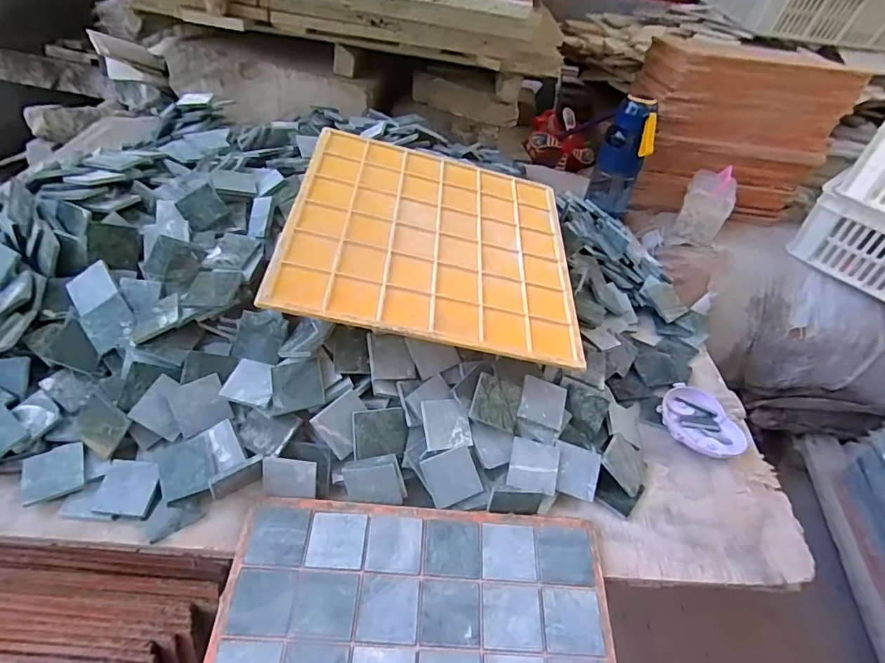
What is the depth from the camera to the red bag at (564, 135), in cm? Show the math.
Edges: (526, 150), (593, 150)
Actual span across the line of sight ≈ 17.7 cm
Apparent span = 593 - 526 = 67 px
Focal length ≈ 490 px
Distance = focal length · actual span / apparent span = 490 · 17.7 / 67 = 129.4 cm
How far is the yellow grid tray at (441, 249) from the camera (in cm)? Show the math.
Edges: (255, 297), (586, 363)
Actual span across the line of sight ≈ 39.8 cm
Apparent span = √((586 - 255)² + (363 - 297)²) = 338 px
Distance = focal length · actual span / apparent span = 490 · 39.8 / 338 = 57.7 cm
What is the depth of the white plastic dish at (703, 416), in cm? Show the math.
Edges: (668, 389), (735, 456)
Actual span across the line of sight ≈ 11.3 cm
Apparent span = √((735 - 668)² + (456 - 389)²) = 95 px
Distance = focal length · actual span / apparent span = 490 · 11.3 / 95 = 58.3 cm
